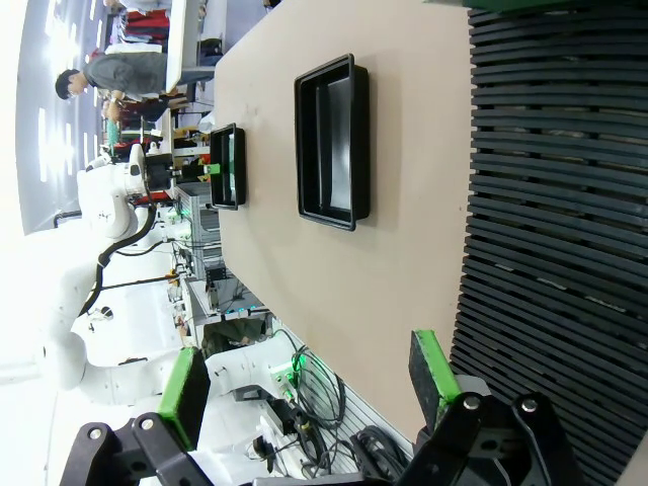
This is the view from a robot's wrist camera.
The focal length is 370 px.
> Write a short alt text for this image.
A sideways wrist-camera view of black trays on a tan table beside a dark slatted surface, with a white robot arm and people in the background.
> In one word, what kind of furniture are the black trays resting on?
Table
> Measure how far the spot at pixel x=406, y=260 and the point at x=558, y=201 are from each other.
0.183 m
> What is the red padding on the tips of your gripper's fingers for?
The padding on my gripper's fingertips is green, not red, and it's probably there to help grip things.
